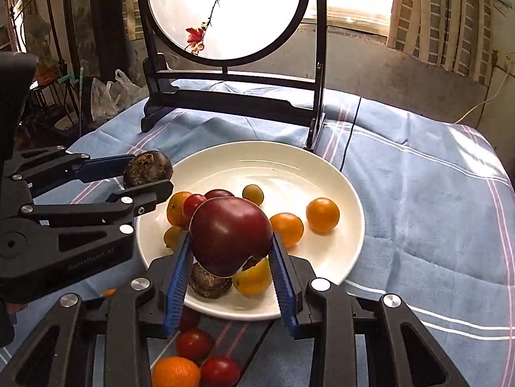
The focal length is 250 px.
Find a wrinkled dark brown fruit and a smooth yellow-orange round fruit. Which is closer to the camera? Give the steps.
Wrinkled dark brown fruit: at (151, 166), depth ≈ 17.8 cm
Smooth yellow-orange round fruit: at (321, 213), depth ≈ 24.7 cm
Depths: 17.8 < 24.7
Closer: wrinkled dark brown fruit
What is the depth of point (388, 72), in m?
0.79
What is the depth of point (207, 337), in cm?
17.5
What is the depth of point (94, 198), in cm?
31.9
